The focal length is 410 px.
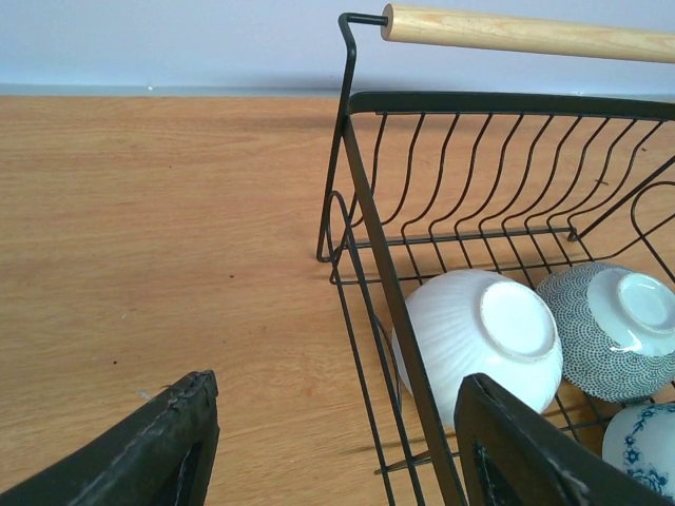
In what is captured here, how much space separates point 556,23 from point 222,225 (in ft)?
0.92

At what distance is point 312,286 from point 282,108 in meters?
0.22

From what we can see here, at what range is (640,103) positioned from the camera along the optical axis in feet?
0.98

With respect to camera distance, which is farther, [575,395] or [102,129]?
[102,129]

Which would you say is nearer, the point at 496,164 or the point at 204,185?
the point at 204,185

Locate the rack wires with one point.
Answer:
(371, 226)

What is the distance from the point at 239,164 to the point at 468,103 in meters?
0.22

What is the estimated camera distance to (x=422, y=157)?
0.46 m

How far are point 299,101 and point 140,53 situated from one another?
0.17 metres

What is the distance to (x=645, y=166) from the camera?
0.54 m

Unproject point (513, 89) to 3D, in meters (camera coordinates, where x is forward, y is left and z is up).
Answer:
(0.588, -0.257, 0.231)

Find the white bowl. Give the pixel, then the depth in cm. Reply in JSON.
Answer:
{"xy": [480, 339], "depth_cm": 24.9}

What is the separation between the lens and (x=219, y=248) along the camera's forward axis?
0.34m

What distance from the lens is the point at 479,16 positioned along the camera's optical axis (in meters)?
0.22

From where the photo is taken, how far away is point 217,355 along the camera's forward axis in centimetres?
29.6

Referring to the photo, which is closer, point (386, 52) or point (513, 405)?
point (513, 405)

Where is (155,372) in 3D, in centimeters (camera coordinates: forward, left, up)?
(28.1, 12.2, -8.4)

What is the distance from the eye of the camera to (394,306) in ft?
0.59

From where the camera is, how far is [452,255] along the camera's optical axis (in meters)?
0.39
